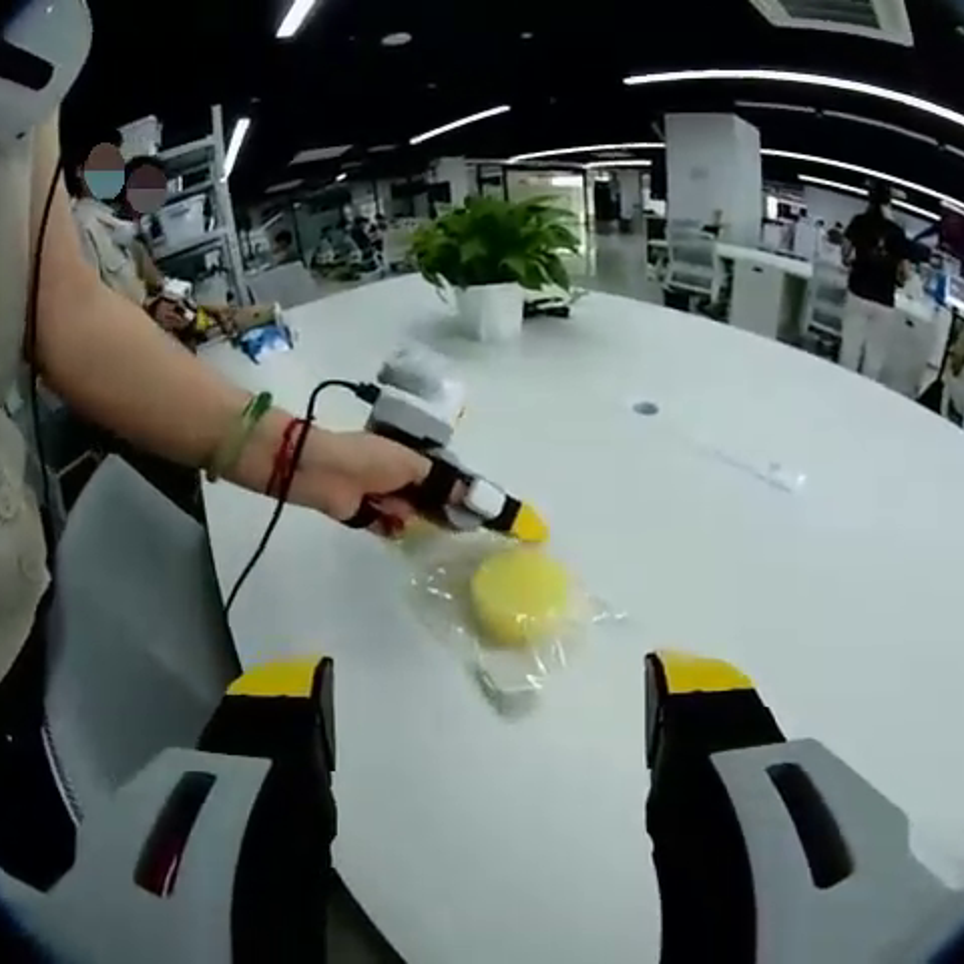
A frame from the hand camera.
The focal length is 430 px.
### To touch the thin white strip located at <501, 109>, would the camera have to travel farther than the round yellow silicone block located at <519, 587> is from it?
yes

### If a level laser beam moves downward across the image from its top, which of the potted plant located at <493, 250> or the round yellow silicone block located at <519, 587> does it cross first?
the potted plant

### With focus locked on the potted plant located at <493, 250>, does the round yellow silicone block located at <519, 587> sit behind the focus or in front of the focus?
in front of the focus

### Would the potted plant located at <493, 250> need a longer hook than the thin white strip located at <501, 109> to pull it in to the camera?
no

